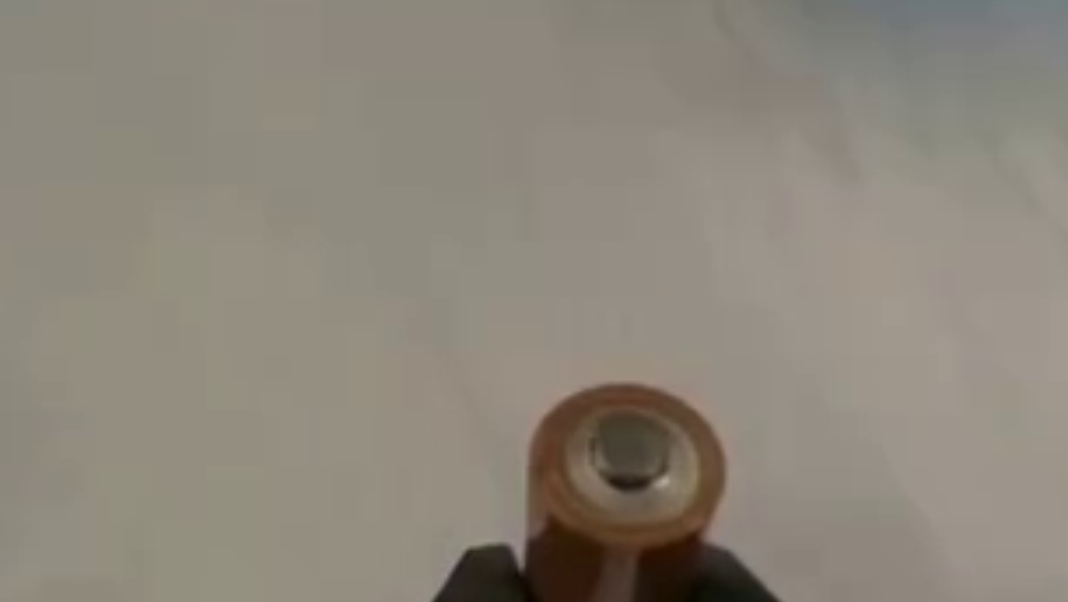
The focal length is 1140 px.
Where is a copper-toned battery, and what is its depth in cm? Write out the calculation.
Position in the image: (621, 463)
Opposite edges: (531, 511), (710, 517)
Apparent size = √((710 − 531)² + (517 − 511)²) = 179 px
True size ≈ 1.5 cm
Distance = focal length × true size ÷ apparent size = 1140 × 1.5 ÷ 179 = 9.6 cm
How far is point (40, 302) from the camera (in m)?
0.320
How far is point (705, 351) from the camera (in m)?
0.263
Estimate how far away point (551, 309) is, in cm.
27.5
